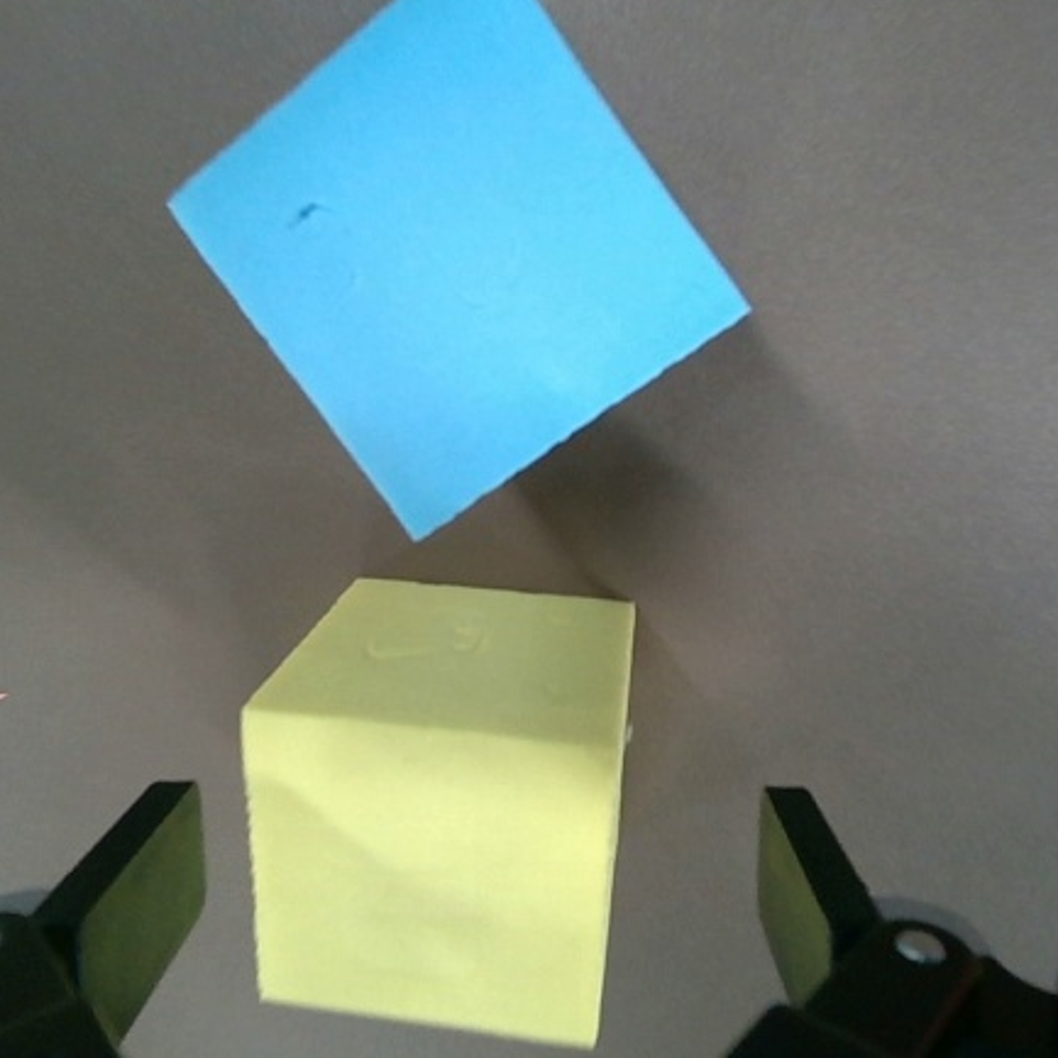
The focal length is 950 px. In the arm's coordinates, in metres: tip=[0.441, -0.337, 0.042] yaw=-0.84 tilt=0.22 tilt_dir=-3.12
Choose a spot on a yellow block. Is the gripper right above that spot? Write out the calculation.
Yellow block: at (441, 824)
Where the gripper would land: (480, 840)
Offset right in the image ≈ -0.005 m
Offset up in the image ≈ 0.008 m
Image right, in the arm's axes = (cos(yaw), sin(yaw)) = (cos(-0.84), sin(-0.84)) = (0.667, -0.745)
Image up, in the arm's axes = (-sin(yaw), cos(yaw)) = (0.745, 0.667)
Move = offset right × image right + offset up × image up = -0.005 × (0.667, -0.745) + 0.008 × (0.745, 0.667) = (0.003, 0.009) m
Target = tip + move = (0.441, -0.337) + (0.003, 0.009) = (0.444, -0.328) m
Distance to move = √(0.003² + 0.009²) = 0.009 m
Lined up (within 0.02 m)? 0.009 < 0.02, so yes
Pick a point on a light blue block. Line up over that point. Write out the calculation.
Light blue block: at (455, 216)
Where the gripper would land: (480, 840)
Offset right in the image ≈ 0.002 m
Offset up in the image ≈ 0.104 m
Image right, in the arm's axes = (cos(yaw), sin(yaw)) = (cos(-0.84), sin(-0.84)) = (0.667, -0.745)
Image up, in the arm's axes = (-sin(yaw), cos(yaw)) = (0.745, 0.667)
Move = offset right × image right + offset up × image up = 0.002 × (0.667, -0.745) + 0.104 × (0.745, 0.667) = (0.079, 0.068) m
Target = tip + move = (0.441, -0.337) + (0.079, 0.068) = (0.520, -0.269) m
Distance to move = √(0.079² + 0.068²) = 0.104 m
Lined up already (within 0.02 m)? 0.104 ≥ 0.02, so no
